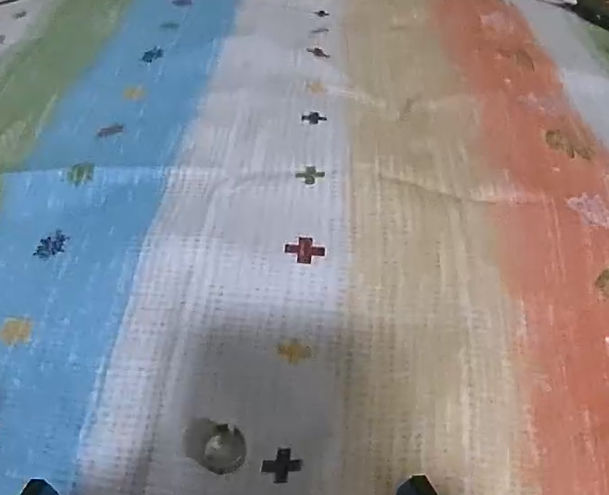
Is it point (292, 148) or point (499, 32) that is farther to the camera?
point (499, 32)

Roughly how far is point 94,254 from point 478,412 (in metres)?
0.21

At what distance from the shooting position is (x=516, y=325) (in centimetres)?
26.0

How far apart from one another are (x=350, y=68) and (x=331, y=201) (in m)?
0.17

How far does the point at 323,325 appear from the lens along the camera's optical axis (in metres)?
0.25

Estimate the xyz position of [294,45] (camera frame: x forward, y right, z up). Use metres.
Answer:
(0.458, -0.005, 0.177)

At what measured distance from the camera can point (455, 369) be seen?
0.24 m

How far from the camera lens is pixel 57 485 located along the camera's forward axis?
0.20 metres

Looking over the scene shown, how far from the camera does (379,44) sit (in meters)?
0.47

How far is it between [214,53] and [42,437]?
1.131 feet

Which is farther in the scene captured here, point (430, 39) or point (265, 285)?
point (430, 39)

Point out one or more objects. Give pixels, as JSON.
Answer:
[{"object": "silvery ring", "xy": [216, 447]}]

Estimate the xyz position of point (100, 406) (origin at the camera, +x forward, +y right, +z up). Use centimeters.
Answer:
(22.2, -8.9, -6.8)

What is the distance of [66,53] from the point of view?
1.499 feet

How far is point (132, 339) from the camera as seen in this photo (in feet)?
0.81

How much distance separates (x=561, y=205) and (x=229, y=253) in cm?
21.0

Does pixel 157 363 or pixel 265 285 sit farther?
pixel 265 285

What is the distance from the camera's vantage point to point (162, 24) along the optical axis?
49.2 cm
